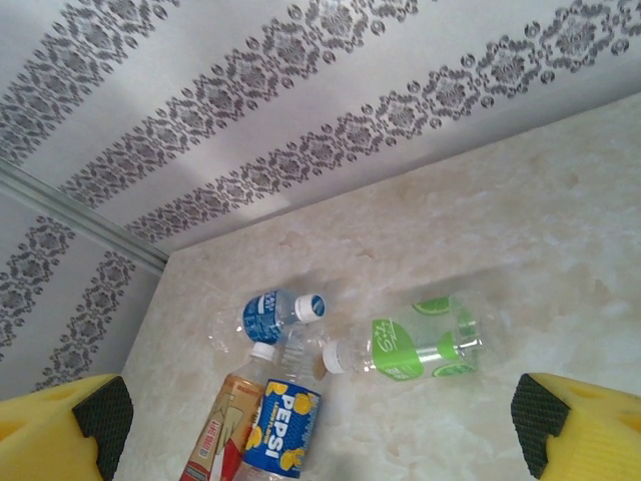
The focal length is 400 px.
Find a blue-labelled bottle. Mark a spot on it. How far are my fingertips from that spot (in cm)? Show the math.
Where the fingertips would meet: at (323, 393), depth ≈ 9.3 cm
Blue-labelled bottle: at (270, 313), depth ≈ 44.7 cm
Forward = object depth - fingertip depth = 44.7 - 9.3 = 35.4 cm
Right of the fingertips ≈ -5.7 cm
Down from the fingertips ≈ 4.2 cm
Distance = √(forward² + right² + down²) = √(35.4² + (-5.7)² + 4.2²) = 36.1 cm
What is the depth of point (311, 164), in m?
0.557
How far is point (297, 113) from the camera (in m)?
0.485
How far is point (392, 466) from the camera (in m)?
0.334
